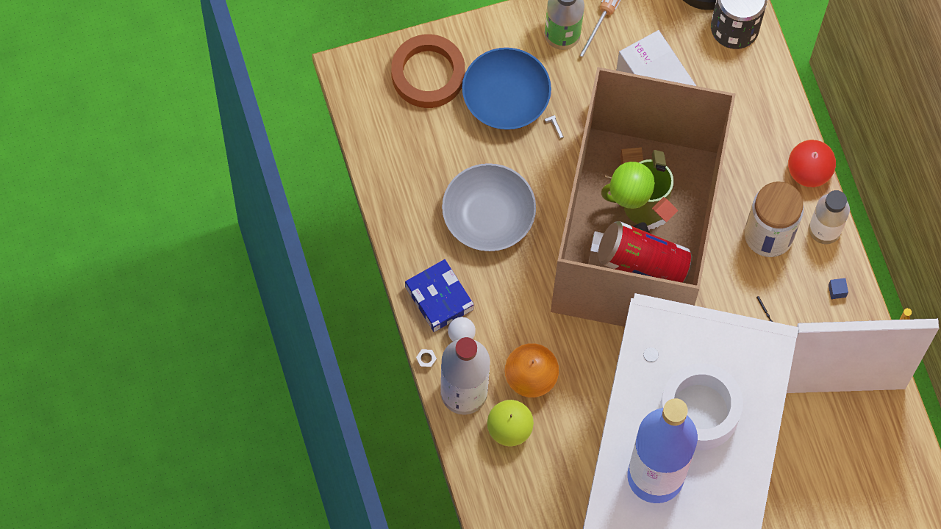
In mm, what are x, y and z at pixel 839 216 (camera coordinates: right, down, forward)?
(534, -70, 4054)

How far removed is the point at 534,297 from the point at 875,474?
21.79 inches

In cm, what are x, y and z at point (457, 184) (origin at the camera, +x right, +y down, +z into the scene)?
(-1.9, -11.8, 413.8)

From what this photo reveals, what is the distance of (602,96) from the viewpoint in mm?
4075

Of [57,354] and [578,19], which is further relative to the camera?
[57,354]

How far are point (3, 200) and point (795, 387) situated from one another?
1517 mm

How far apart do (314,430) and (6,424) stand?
0.706 metres

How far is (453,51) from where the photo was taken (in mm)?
4209

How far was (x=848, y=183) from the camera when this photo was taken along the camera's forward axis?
485.6 cm

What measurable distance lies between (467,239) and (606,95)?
29.3 cm

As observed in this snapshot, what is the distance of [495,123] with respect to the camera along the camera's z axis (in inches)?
164.53

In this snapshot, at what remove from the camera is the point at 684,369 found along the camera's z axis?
3.725m

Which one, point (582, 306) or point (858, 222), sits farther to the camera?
point (858, 222)

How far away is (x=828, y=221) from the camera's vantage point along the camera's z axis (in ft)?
13.323

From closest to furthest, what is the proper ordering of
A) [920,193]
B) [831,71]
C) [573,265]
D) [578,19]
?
[573,265] < [578,19] < [920,193] < [831,71]

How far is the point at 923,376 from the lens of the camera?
473.9cm

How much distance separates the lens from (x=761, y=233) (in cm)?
405.3
